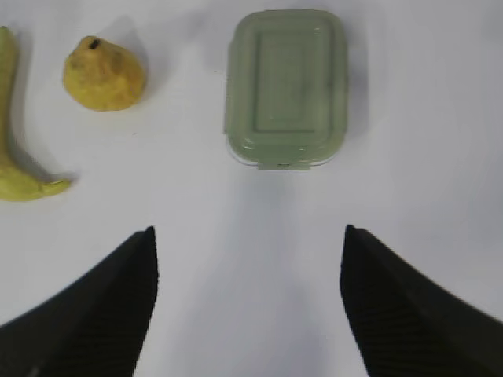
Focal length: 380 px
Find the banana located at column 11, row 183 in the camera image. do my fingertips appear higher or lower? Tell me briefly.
In the camera image, the fingertips appear lower than the banana located at column 11, row 183.
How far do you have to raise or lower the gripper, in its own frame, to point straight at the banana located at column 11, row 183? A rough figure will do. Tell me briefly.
The gripper should go 9cm down.
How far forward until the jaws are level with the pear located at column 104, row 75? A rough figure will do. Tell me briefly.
25cm in the pointing direction.
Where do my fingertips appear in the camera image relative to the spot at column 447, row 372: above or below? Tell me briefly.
The fingertips appear above the spot at column 447, row 372 in the camera image.
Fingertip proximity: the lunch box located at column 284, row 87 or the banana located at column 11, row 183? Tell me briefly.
Looks like the lunch box.
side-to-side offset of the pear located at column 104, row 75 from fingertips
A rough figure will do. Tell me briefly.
12cm to the left.
